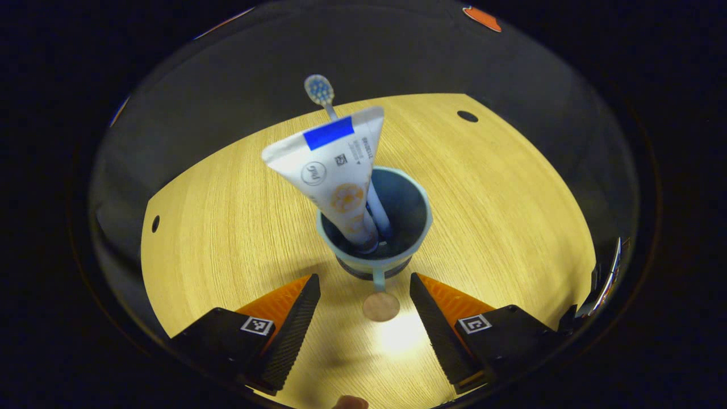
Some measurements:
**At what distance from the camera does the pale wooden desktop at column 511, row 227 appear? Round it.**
22cm

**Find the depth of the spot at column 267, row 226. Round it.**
25cm

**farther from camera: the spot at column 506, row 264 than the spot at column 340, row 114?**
no

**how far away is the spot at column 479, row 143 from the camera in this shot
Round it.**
31cm

